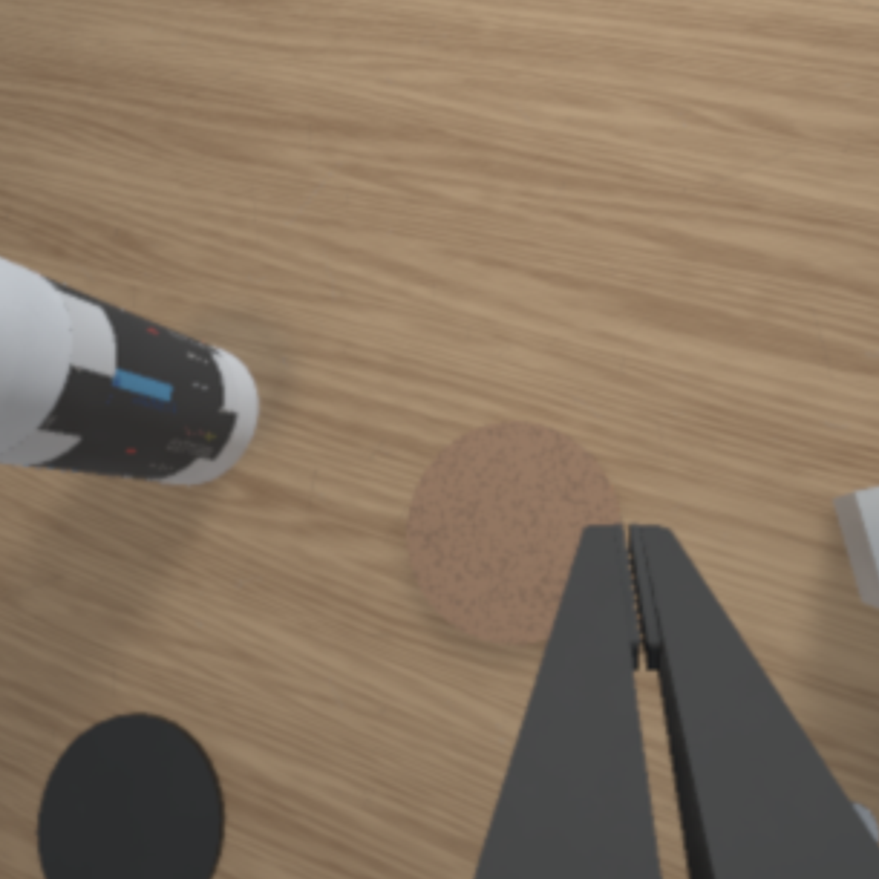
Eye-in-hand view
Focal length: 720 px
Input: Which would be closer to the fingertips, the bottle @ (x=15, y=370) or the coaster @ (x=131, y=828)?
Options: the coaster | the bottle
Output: the bottle
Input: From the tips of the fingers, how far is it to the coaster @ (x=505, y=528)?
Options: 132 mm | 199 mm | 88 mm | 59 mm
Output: 199 mm
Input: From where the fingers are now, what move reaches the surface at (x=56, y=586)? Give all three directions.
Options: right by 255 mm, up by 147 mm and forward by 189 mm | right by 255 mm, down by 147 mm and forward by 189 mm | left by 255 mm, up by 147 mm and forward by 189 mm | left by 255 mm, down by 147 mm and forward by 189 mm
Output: left by 255 mm, down by 147 mm and forward by 189 mm
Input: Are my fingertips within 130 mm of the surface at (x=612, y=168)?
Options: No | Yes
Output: No
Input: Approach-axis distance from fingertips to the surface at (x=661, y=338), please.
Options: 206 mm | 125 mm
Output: 206 mm
